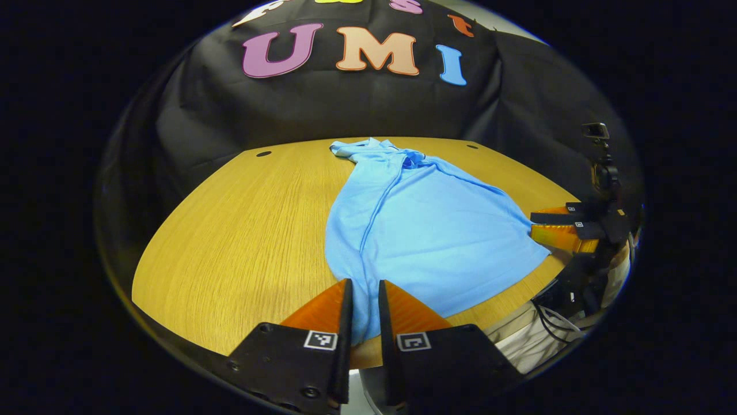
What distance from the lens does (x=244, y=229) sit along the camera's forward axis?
198 mm

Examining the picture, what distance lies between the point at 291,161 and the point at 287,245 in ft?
1.08

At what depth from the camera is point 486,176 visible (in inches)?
14.52

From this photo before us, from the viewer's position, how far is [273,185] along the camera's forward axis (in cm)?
30.5

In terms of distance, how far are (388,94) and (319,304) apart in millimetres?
755

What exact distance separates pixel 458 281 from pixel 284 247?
0.18 meters

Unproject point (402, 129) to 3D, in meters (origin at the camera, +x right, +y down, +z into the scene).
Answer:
(0.142, -0.383, 0.688)

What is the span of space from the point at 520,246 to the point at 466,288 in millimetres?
113

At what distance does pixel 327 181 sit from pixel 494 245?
0.916 feet

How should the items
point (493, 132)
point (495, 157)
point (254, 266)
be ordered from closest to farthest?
point (254, 266) → point (495, 157) → point (493, 132)

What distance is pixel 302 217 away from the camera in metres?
0.23

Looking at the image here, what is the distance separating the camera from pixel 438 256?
0.17 metres

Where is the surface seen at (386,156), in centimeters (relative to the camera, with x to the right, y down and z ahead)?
(3.7, -13.1, 37.2)

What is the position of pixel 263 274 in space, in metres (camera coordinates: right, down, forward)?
(-0.099, 0.067, 0.144)

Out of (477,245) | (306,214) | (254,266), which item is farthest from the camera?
(306,214)

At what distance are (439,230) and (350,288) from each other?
0.424 feet

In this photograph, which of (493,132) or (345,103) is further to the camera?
(493,132)

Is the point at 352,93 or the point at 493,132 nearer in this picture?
the point at 352,93

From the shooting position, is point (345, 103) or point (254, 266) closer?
point (254, 266)

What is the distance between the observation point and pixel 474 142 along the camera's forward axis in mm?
740

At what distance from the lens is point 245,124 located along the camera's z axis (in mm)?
524

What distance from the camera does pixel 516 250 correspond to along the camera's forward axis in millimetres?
165

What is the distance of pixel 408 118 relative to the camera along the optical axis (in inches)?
25.83
